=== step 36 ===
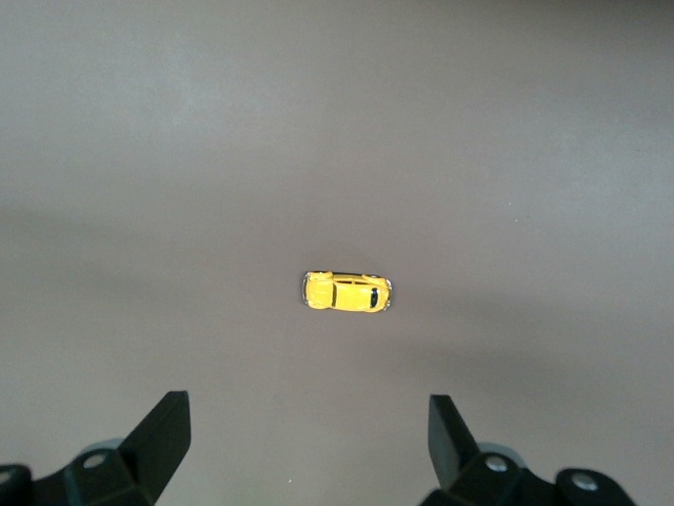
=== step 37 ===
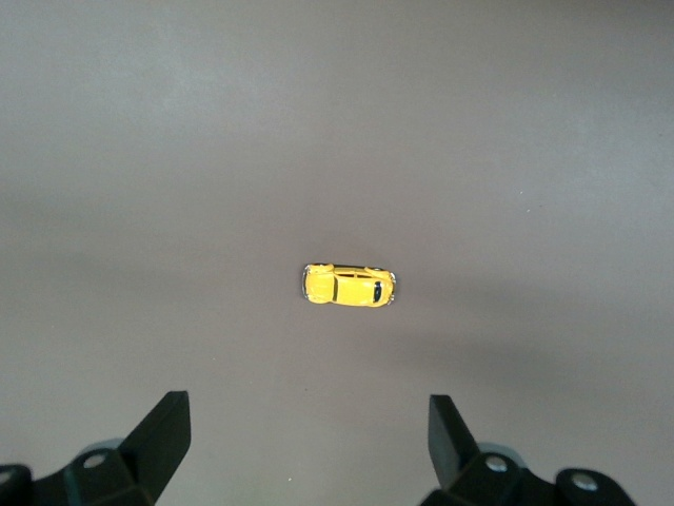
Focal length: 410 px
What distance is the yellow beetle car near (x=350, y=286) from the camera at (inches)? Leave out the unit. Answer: 18.7
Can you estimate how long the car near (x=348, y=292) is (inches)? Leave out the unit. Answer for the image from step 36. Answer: 4.4
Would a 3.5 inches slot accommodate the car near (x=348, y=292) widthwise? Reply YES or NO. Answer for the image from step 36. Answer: YES.
